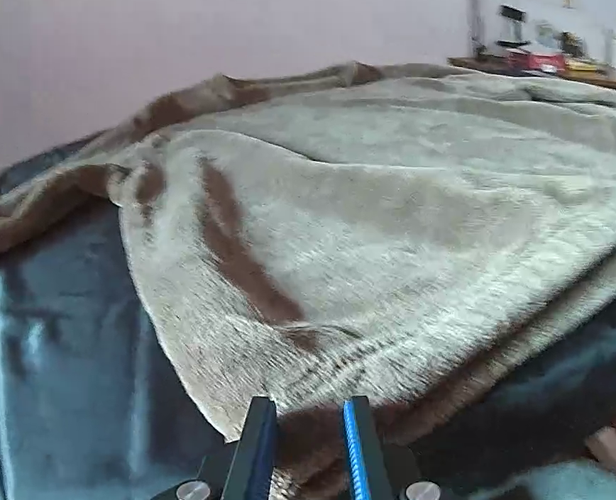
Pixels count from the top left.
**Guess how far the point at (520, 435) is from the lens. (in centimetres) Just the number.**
14.7

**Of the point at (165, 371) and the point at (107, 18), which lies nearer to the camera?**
point at (165, 371)

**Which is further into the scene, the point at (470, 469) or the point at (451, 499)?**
point at (470, 469)

